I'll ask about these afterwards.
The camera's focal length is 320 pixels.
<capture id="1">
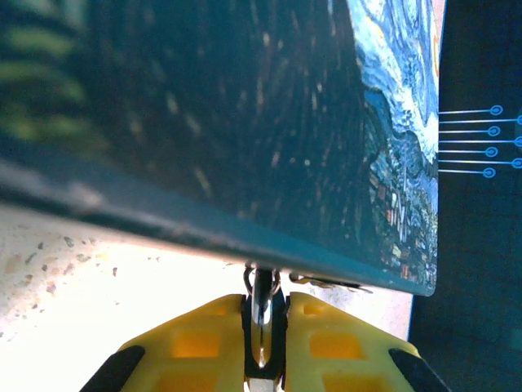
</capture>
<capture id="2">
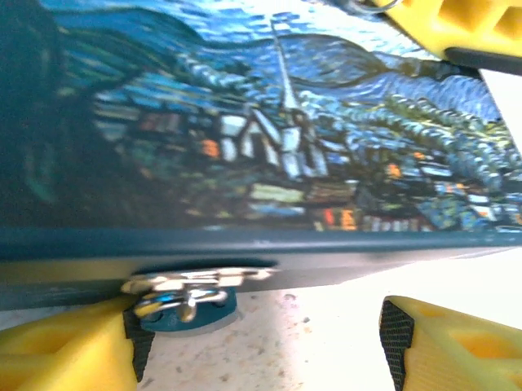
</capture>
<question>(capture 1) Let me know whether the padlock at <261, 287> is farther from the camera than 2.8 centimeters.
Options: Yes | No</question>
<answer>Yes</answer>
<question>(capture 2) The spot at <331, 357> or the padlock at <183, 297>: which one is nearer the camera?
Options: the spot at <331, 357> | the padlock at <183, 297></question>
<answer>the padlock at <183, 297></answer>
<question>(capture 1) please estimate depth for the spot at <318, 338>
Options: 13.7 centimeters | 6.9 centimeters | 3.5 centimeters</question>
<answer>6.9 centimeters</answer>
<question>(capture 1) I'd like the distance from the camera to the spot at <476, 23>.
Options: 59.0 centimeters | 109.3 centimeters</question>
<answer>59.0 centimeters</answer>
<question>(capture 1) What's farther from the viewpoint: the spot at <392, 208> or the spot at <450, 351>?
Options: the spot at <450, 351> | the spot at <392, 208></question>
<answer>the spot at <450, 351></answer>
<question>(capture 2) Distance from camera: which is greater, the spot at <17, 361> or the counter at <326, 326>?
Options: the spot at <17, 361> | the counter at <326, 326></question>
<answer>the counter at <326, 326></answer>
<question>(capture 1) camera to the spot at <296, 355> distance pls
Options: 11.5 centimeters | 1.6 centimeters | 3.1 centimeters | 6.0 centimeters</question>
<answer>6.0 centimeters</answer>
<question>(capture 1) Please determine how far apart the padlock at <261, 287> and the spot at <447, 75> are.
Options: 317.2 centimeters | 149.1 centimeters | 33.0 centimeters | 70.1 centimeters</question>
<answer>70.1 centimeters</answer>
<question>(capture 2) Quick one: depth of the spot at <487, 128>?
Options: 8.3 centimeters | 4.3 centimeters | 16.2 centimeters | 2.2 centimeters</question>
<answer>8.3 centimeters</answer>
